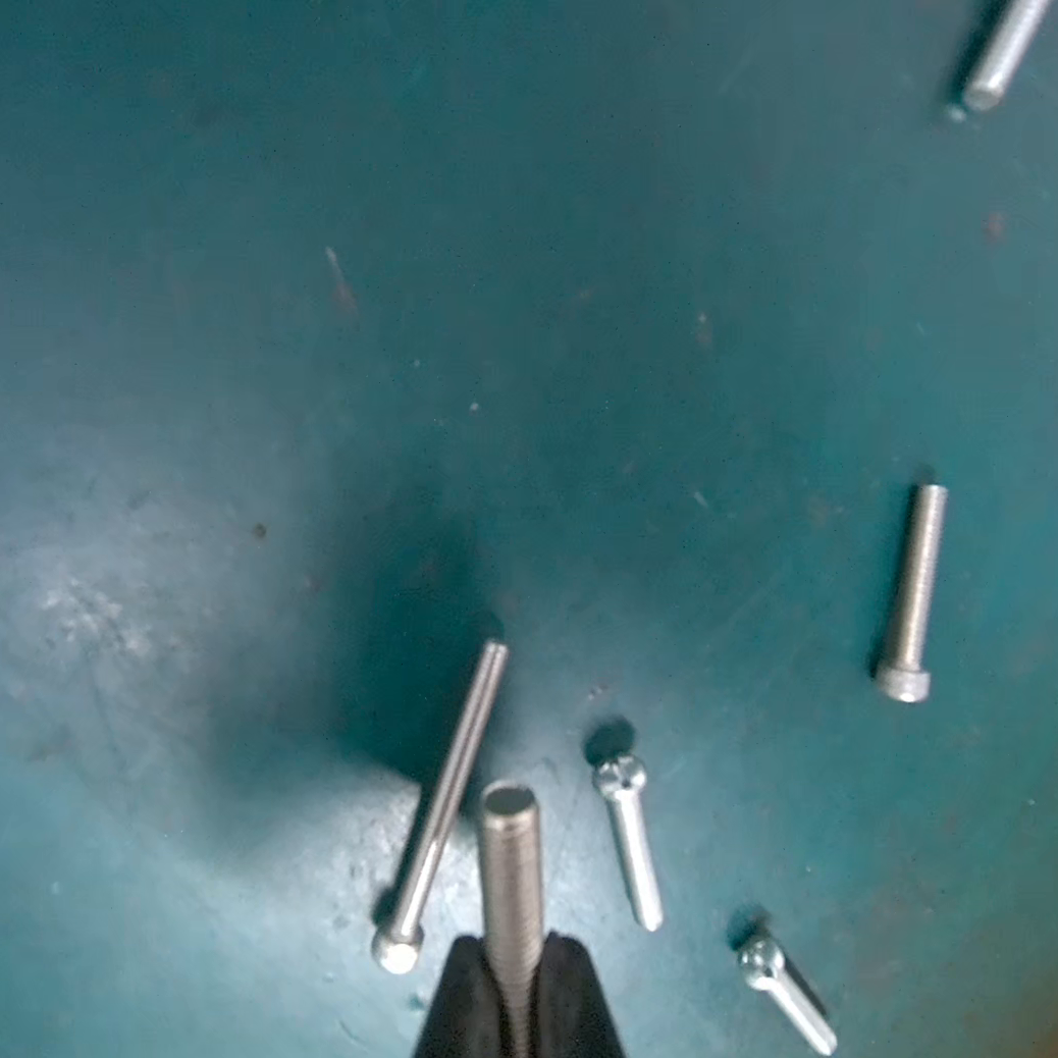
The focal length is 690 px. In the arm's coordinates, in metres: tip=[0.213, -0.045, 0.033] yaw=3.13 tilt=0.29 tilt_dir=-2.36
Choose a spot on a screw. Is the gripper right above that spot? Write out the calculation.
Screw: at (617, 779)
Going straight down, the gripper lands at: (525, 982)
Error right in the picture ≈ 0.020 m
Error up in the picture ≈ 0.015 m
Picture right, in the arm's axes = (cos(yaw), sin(yaw)) = (cos(3.13), sin(3.13)) = (-1.000, 0.012)
Picture up, in the arm's axes = (-sin(yaw), cos(yaw)) = (-0.012, -1.000)
Move = error right * picture right + error up * picture up = 0.020 * (-1.000, 0.012) + 0.015 * (-0.012, -1.000) = (-0.020, -0.015) m
Target = tip + move = (0.213, -0.045) + (-0.020, -0.015) = (0.193, -0.060) m
Distance to move = sqrt((-0.020)^2 + (-0.015)^2) = 0.025 m
Lined up (within 0.02 m)? 0.025 >= 0.02, so no
